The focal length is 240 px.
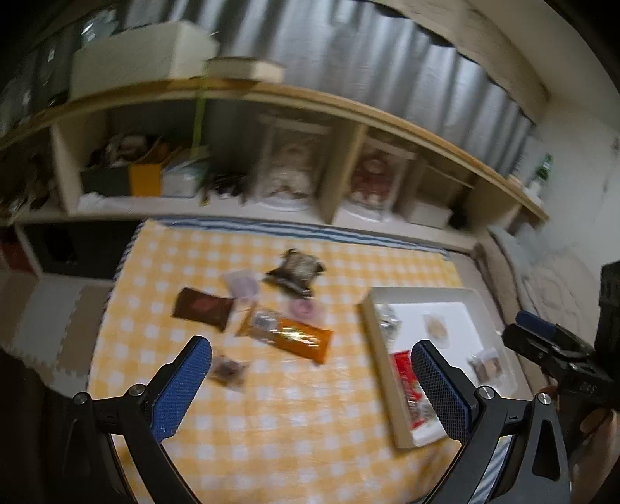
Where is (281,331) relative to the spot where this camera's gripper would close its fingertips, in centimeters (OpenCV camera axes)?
(-4.1, 5.1, 20.8)

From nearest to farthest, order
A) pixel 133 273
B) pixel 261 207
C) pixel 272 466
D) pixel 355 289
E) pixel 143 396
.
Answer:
pixel 143 396 → pixel 272 466 → pixel 133 273 → pixel 355 289 → pixel 261 207

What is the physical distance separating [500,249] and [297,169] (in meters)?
0.658

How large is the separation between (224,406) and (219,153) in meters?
0.629

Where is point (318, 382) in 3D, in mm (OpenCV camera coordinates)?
(11, 153, 318)

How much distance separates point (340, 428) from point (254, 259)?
303mm

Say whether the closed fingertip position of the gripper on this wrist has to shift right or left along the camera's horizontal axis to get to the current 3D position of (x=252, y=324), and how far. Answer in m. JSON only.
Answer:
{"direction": "left", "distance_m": 0.081}

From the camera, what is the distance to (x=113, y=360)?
0.748ft

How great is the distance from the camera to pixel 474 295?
490mm

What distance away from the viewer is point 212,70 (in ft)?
0.938

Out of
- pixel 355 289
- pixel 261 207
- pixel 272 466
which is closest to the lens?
pixel 272 466

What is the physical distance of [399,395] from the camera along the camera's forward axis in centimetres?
29.8

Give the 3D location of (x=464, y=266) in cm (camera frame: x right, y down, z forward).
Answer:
(47.3, -1.0, 66.3)

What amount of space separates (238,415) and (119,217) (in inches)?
18.57

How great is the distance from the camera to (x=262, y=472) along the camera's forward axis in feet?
0.696

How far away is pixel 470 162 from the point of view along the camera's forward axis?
1.599 feet

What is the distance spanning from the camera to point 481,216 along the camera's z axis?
77.7cm

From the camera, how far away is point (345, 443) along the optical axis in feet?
0.865

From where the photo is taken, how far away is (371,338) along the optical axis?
0.385 m

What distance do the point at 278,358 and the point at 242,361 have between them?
0.049 m

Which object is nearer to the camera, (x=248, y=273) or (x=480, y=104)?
(x=248, y=273)

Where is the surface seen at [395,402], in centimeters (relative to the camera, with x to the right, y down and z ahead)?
(12.1, 18.6, 30.2)

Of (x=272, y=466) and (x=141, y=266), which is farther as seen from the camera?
(x=141, y=266)

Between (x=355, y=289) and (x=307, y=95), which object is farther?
(x=355, y=289)

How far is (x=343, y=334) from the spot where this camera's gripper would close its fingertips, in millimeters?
265

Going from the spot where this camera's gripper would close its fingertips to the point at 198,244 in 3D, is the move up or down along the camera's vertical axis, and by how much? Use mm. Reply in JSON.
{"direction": "up", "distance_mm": 81}

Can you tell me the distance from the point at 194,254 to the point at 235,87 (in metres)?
0.294
